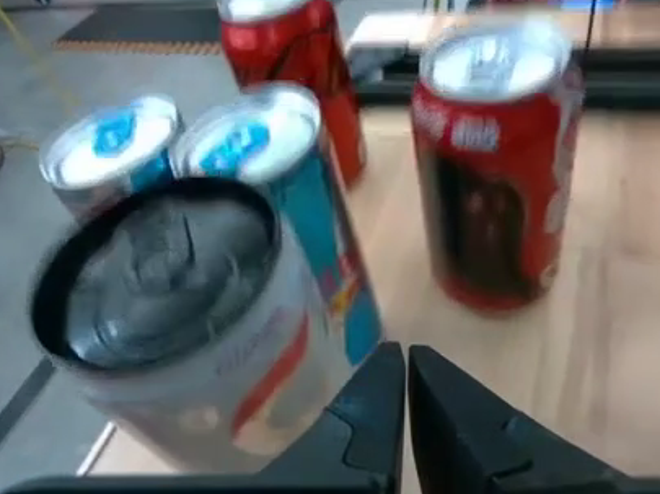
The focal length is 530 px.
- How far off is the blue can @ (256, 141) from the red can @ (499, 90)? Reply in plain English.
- About 3.3 inches.
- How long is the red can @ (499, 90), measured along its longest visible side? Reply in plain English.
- Maybe 4.9 inches.
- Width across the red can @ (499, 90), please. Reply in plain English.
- Something like 2.3 inches.
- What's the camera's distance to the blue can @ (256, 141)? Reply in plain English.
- It's about 6.7 inches away.
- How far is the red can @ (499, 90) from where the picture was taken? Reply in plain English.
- It's 7.2 inches away.
